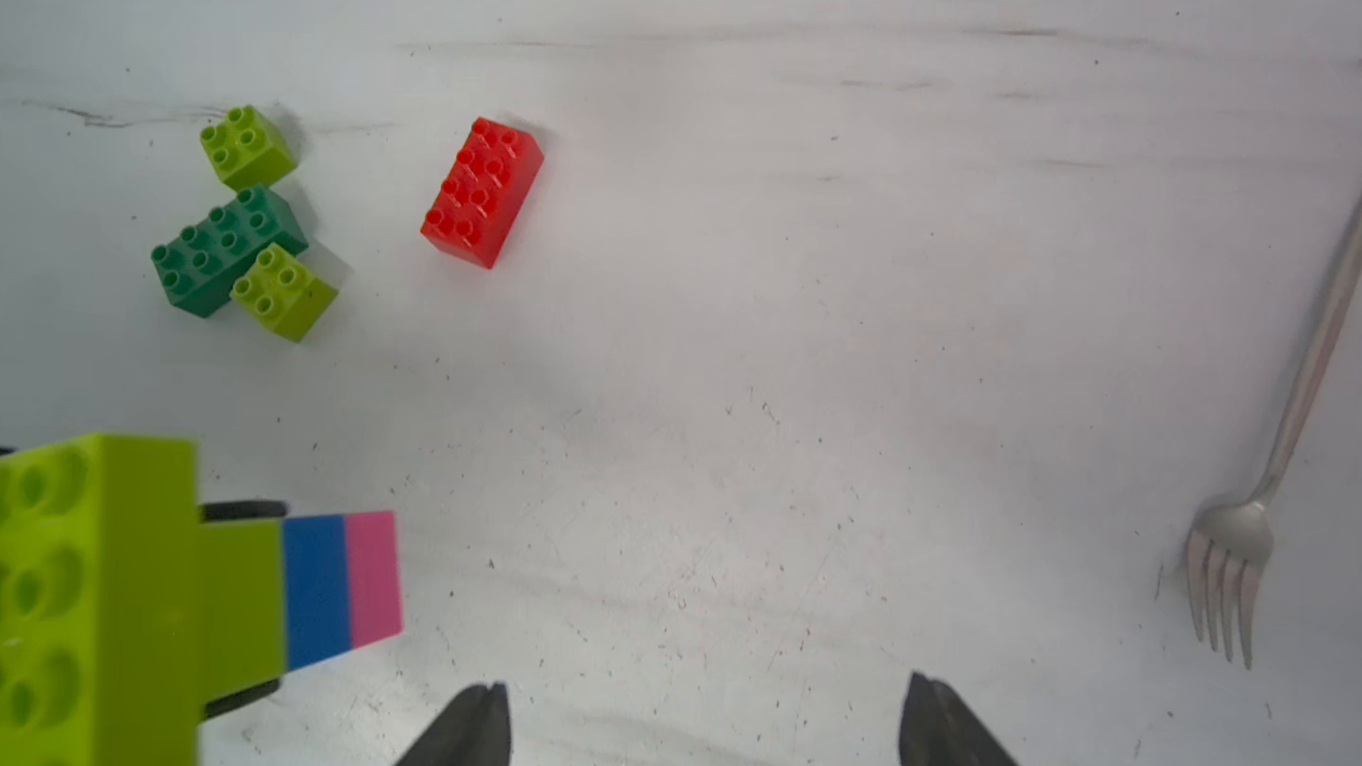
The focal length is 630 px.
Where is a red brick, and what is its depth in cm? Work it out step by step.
Pixel: (484, 192)
Endpoints: (453, 254), (514, 128)
Span in pixels = √((514 - 453)² + (254 - 128)²) = 140 px
True span ≈ 6.7 cm
Distance from the camera = focal length · true span / span in pixels = 630 · 6.7 / 140 = 30.1 cm
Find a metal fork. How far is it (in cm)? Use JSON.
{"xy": [1307, 399], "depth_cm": 26.3}
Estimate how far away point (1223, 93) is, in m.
0.306
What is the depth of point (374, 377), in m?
0.310
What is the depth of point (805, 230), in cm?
30.8
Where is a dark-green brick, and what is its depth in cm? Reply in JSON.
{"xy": [221, 247], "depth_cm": 31.3}
